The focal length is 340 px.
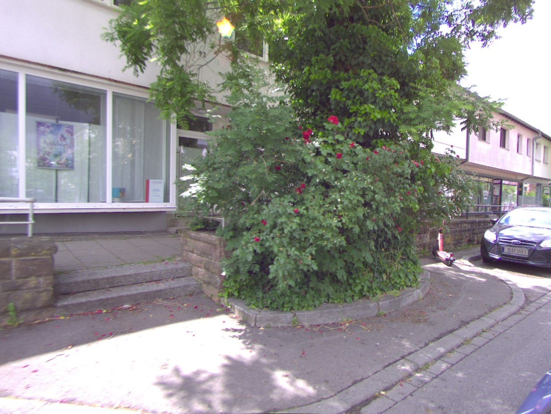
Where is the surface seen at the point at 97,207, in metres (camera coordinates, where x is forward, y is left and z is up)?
(6.65, 3.42, -0.01)

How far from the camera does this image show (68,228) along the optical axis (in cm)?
684

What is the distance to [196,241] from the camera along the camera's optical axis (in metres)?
4.90

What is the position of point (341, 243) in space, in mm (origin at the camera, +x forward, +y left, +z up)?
(4278, -828, -444)

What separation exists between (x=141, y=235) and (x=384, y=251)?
4.86 metres

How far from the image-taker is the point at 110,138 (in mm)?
7227

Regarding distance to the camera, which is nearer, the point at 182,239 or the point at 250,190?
the point at 250,190

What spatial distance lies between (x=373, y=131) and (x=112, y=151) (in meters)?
5.51

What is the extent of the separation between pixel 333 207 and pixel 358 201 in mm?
301

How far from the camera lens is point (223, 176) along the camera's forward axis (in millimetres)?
4278

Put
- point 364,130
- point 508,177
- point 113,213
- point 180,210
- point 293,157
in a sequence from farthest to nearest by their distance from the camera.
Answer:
point 508,177 → point 113,213 → point 180,210 → point 364,130 → point 293,157

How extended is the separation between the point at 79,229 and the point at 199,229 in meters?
3.47

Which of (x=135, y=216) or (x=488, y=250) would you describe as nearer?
(x=135, y=216)

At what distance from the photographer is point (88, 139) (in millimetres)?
6984

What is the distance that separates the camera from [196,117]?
208 inches

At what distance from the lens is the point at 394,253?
5.52 metres

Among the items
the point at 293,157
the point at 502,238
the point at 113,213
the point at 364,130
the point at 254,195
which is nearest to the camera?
the point at 293,157

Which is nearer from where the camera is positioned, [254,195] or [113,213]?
[254,195]

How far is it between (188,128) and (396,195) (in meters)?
3.18

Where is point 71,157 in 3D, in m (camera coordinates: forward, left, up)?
(6.80, 4.00, 0.93)

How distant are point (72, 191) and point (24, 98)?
172cm

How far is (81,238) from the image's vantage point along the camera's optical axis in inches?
252

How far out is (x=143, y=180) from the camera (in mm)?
7740
